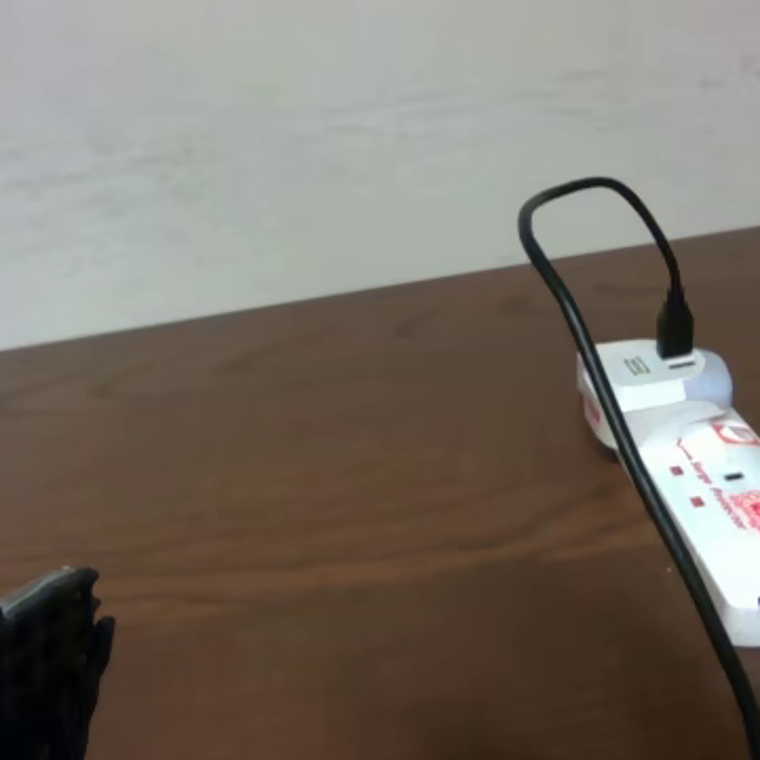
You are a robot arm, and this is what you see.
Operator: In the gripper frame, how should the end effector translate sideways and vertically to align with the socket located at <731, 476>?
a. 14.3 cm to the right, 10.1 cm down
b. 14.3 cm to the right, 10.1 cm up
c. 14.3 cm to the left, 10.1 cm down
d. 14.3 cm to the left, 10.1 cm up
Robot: a. 14.3 cm to the right, 10.1 cm down
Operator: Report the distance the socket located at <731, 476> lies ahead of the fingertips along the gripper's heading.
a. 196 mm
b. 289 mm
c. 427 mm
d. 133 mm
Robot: a. 196 mm
